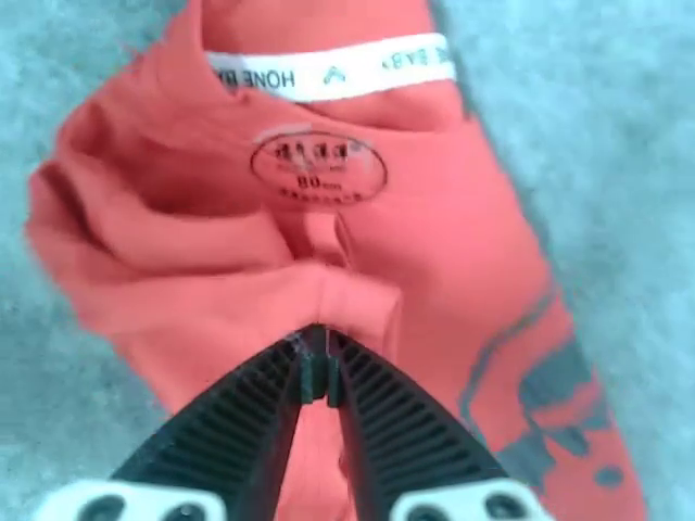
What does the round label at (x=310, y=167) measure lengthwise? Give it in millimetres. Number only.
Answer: 33
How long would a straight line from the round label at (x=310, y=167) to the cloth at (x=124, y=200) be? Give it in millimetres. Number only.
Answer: 46
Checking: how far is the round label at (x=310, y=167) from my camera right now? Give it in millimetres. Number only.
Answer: 118
